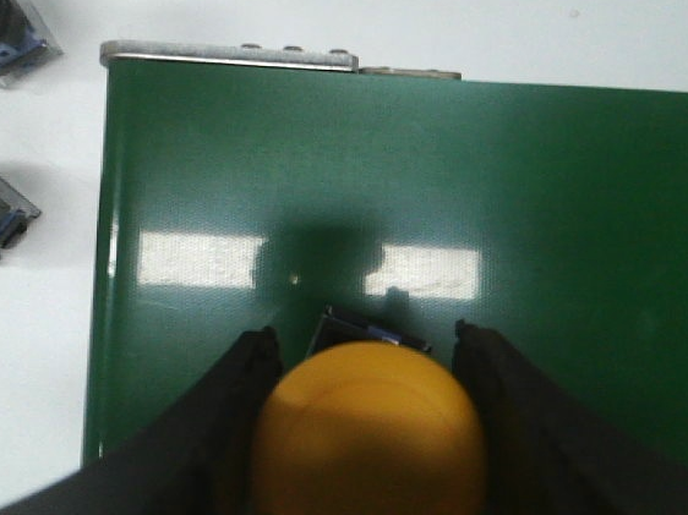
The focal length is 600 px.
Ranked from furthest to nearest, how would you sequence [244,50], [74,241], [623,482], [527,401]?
[74,241] → [244,50] → [527,401] → [623,482]

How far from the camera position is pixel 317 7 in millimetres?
256

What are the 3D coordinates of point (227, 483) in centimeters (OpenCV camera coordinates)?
(-1.7, 3.3, 9.2)

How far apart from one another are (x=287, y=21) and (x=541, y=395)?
21.1 cm

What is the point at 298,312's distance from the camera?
0.185 m

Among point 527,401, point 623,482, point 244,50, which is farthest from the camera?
point 244,50

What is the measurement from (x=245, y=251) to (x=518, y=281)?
85mm

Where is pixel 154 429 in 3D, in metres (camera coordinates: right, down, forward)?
(-0.026, 0.024, 0.085)

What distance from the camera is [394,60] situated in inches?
10.08

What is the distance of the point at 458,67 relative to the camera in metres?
0.256

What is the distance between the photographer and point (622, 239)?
187 mm

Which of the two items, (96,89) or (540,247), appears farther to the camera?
(96,89)

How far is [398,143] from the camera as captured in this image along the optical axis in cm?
18.6

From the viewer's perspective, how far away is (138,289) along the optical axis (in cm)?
18.5

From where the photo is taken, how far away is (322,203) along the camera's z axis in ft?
0.609

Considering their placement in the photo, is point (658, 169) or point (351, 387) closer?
point (351, 387)

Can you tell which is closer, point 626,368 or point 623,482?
point 623,482

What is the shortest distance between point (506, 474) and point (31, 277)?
22.0 centimetres

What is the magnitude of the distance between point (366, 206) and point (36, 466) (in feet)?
0.580

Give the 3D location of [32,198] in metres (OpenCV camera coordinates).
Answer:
(-0.128, -0.024, 0.253)

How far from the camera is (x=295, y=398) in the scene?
105mm

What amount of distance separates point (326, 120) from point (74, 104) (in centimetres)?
12.8

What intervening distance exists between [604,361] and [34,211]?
22.2 cm
